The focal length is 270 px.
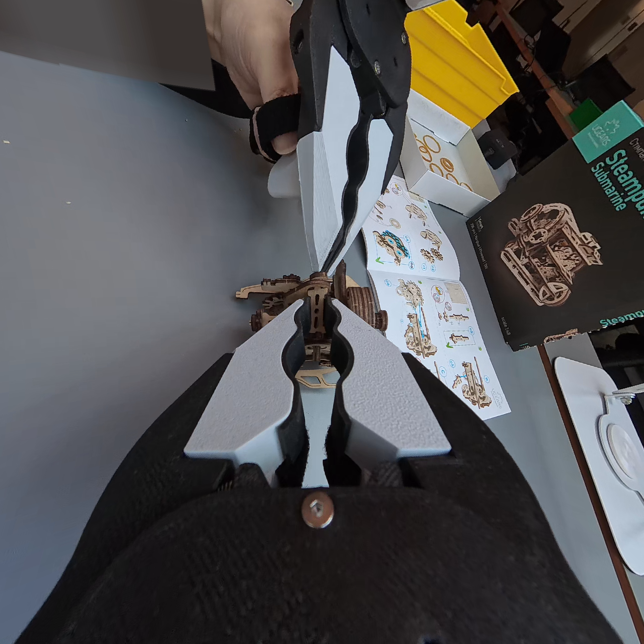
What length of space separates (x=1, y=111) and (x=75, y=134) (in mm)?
34

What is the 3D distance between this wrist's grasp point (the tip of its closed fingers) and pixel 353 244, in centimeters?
13.5

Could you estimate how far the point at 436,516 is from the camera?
49 millimetres

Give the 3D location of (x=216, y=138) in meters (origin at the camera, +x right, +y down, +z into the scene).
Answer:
(-0.091, -0.159, 0.235)

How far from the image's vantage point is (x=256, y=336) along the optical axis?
4.06 inches

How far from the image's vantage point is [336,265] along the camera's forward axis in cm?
15.6

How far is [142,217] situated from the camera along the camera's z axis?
7.02 inches

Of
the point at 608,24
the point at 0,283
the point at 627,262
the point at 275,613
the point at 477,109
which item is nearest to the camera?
the point at 275,613

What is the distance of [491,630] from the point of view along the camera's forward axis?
0.038 meters

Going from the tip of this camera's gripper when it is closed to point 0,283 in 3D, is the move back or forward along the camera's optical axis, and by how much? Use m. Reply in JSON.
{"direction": "back", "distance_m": 0.020}

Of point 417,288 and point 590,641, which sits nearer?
point 590,641

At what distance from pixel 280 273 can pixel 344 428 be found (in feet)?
0.526

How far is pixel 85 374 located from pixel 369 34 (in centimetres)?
22.5

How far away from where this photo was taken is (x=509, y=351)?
0.320 meters

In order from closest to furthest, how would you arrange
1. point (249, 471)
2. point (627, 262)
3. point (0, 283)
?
1. point (249, 471)
2. point (0, 283)
3. point (627, 262)

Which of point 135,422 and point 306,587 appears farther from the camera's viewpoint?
point 135,422

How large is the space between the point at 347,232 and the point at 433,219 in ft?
0.828

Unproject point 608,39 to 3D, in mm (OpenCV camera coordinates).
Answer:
(4801, -4734, 4526)

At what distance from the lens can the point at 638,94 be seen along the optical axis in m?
4.139

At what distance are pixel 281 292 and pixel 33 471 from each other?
13.8 centimetres

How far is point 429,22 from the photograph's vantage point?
33.6cm

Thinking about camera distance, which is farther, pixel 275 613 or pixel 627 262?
pixel 627 262

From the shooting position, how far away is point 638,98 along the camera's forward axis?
4135mm

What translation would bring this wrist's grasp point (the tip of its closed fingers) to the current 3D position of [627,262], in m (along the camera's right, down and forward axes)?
(0.269, -0.039, 0.084)

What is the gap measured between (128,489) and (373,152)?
0.600 feet

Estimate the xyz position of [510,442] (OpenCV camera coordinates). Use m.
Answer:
(0.181, 0.116, 0.259)

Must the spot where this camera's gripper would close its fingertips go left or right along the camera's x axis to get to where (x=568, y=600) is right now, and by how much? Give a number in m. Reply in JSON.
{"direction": "right", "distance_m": 0.041}
